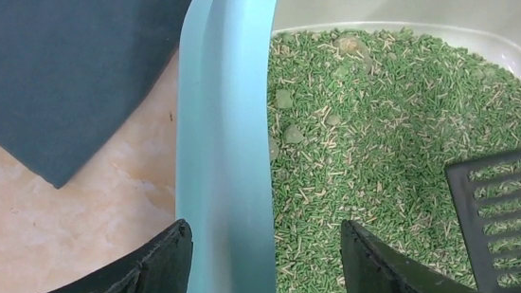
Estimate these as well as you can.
1. Give me the fingertip distance to the litter box at (494, 6). Give it in m. Answer in a sentence.
The Euclidean distance from the gripper fingertips to the litter box at (494, 6) is 0.273 m.
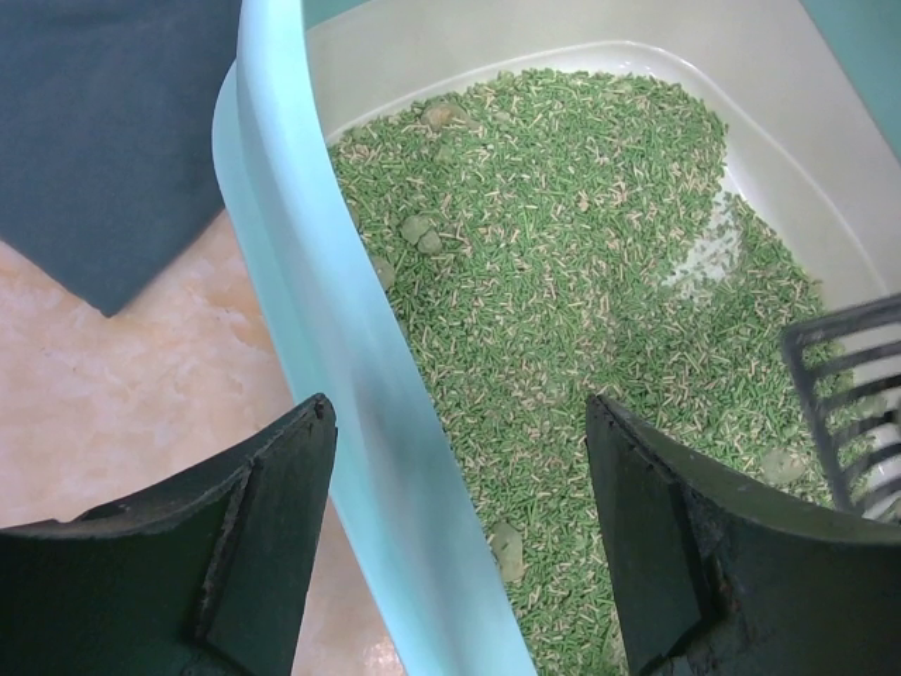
2. Give me the fingertip distance to the black slotted scoop at (842, 324). Give it in m. Answer in a sentence.
The Euclidean distance from the gripper fingertips to the black slotted scoop at (842, 324) is 0.130 m.
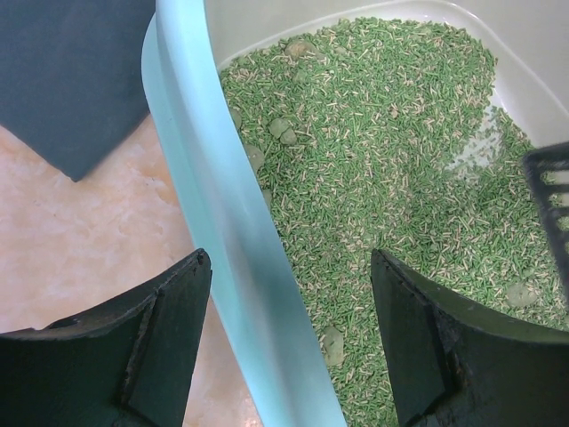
3. Give me the fingertip distance to the black slotted scoop at (546, 160). Give it in m. Answer in a sentence.
The Euclidean distance from the gripper fingertips to the black slotted scoop at (546, 160) is 0.125 m.
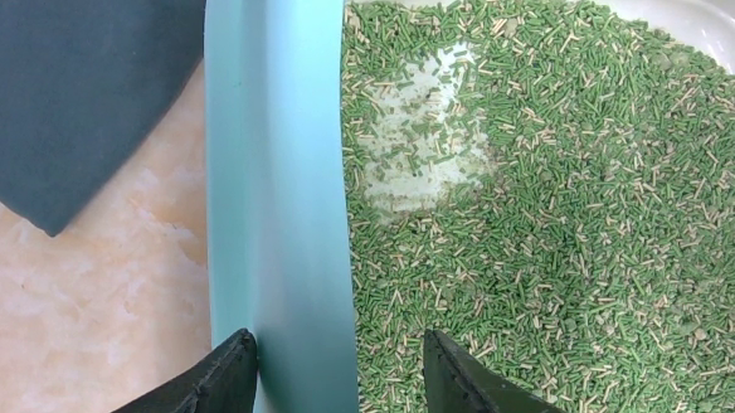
4. Give me the fingertip distance to the dark sheet at (57, 72). Give it in m. Answer in a sentence.
The Euclidean distance from the gripper fingertips to the dark sheet at (57, 72) is 0.196 m.
